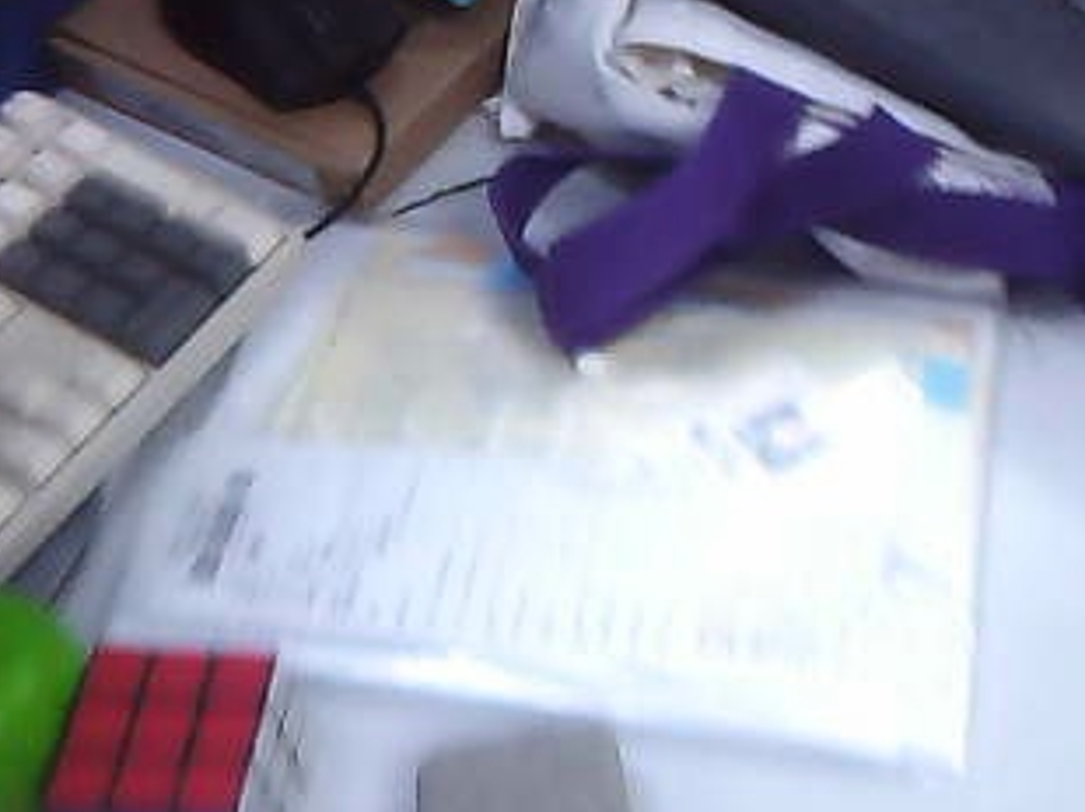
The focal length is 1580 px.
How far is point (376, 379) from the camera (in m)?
0.615
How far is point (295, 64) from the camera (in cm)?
66.2
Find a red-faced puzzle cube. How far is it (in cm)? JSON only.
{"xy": [180, 775], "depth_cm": 46.7}
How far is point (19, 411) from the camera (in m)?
0.564
